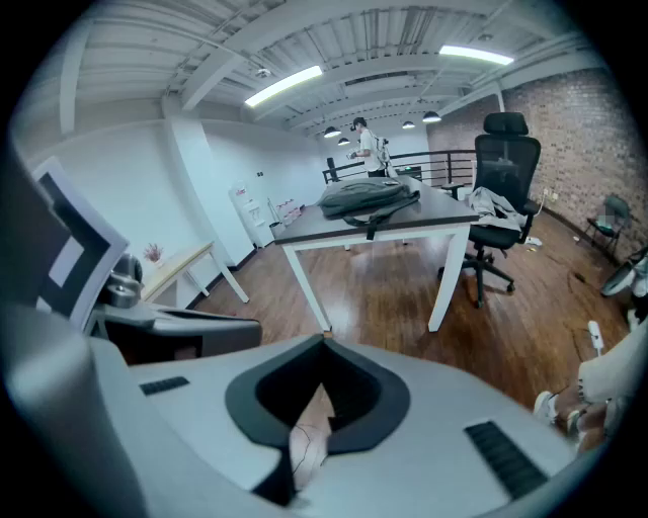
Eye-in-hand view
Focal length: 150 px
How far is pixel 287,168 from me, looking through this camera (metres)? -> 3.90 m
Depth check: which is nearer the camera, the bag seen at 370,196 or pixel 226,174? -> The bag seen at 370,196
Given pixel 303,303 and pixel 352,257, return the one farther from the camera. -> Pixel 352,257
